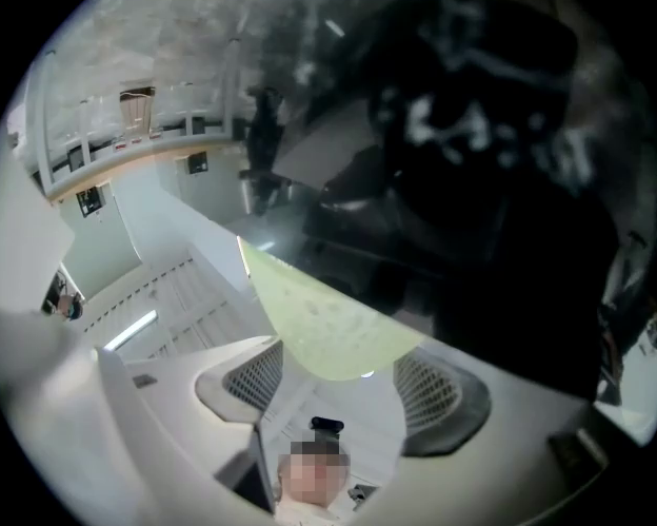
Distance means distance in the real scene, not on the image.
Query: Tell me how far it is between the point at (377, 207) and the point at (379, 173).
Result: 1.4 centimetres.
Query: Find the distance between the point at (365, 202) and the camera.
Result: 6.4 centimetres.
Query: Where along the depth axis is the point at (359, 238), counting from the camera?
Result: 6.9 centimetres.
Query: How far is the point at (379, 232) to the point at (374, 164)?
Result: 2.8 centimetres.
